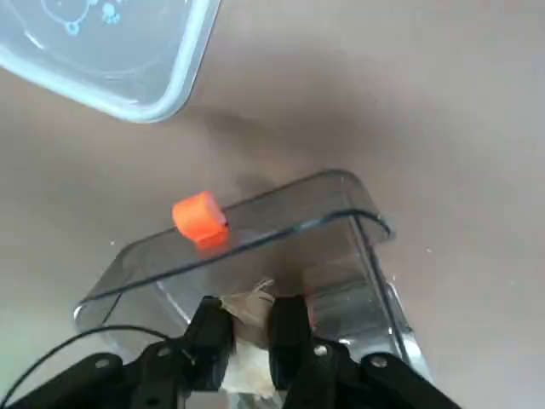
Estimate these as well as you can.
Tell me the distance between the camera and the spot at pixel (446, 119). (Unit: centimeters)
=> 18.1 cm.
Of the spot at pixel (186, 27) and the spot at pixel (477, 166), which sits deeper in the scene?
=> The spot at pixel (477, 166).
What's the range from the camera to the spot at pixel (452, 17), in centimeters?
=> 15.7 cm.
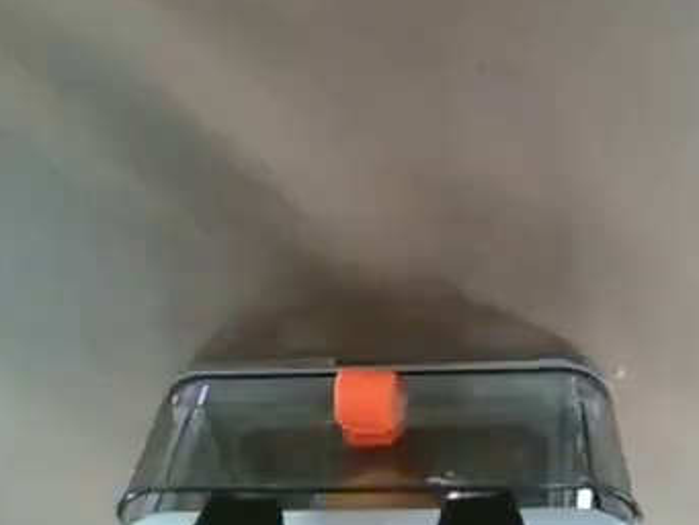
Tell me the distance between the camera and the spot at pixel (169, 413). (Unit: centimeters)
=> 22.3 cm.
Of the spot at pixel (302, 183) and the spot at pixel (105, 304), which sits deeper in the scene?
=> The spot at pixel (105, 304).
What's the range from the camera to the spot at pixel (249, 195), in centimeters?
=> 19.7 cm.
